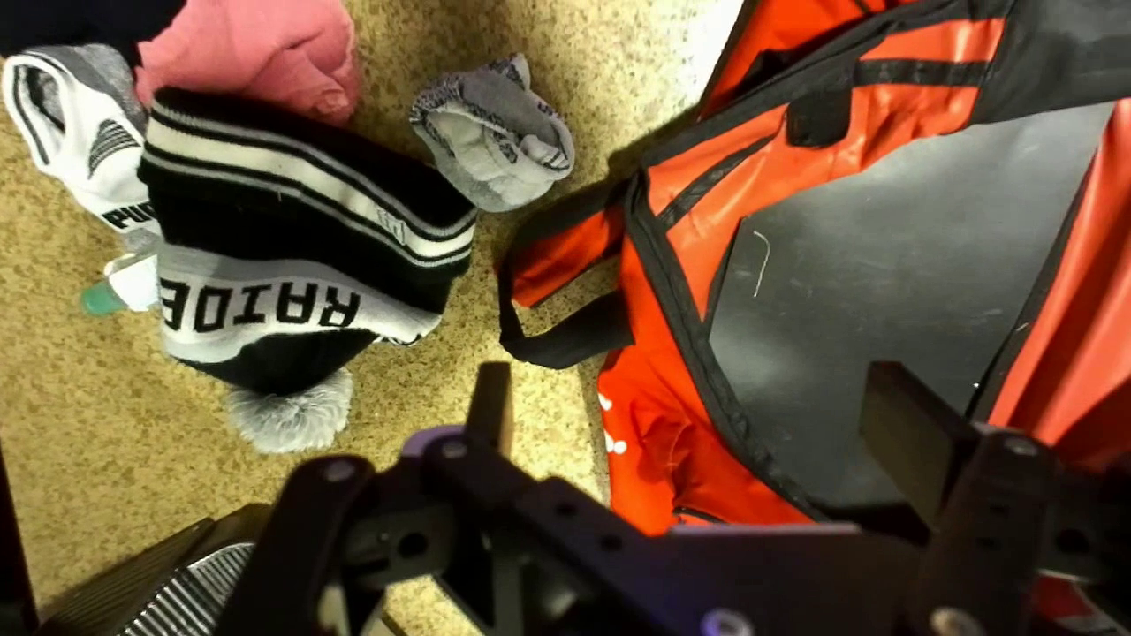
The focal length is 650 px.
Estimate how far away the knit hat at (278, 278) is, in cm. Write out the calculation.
Physical span ≈ 20.1 cm
Endpoints: (232, 416), (330, 126)
Span in the image = √((330 − 232)² + (416 − 126)²) = 306 px
Distance = focal length × physical span ÷ span in the image = 650 × 20.1 ÷ 306 = 42.7 cm
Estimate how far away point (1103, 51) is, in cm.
31.5
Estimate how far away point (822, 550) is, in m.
0.09
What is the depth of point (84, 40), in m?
0.38
